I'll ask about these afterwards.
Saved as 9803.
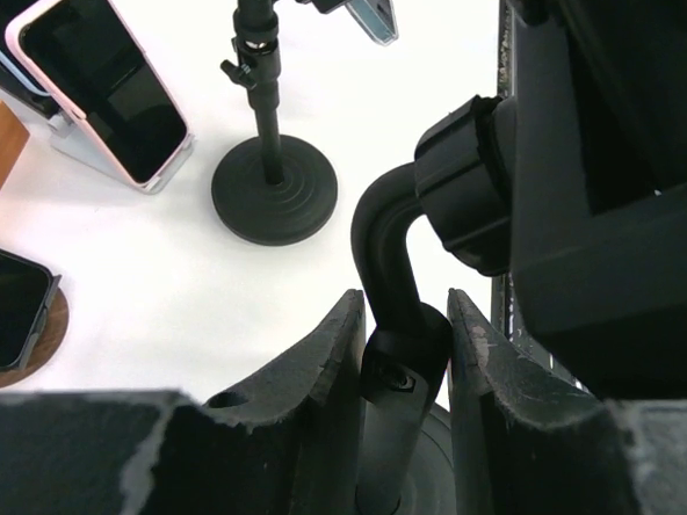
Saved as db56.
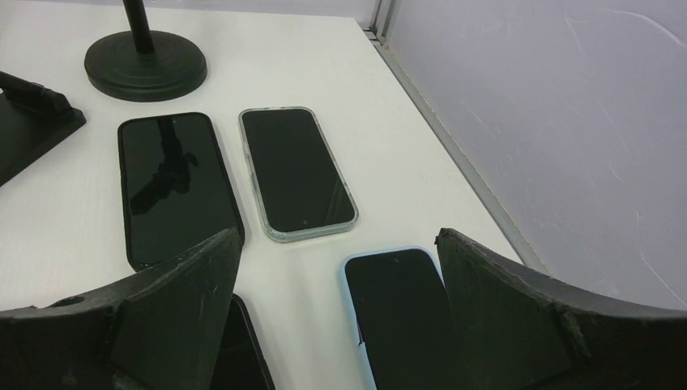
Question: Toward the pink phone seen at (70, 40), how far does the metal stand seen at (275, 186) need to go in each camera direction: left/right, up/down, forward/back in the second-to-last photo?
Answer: left by 0.106 m, up by 0.085 m, back by 0.120 m

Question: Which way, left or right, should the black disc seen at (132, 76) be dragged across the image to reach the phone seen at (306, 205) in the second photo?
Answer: right

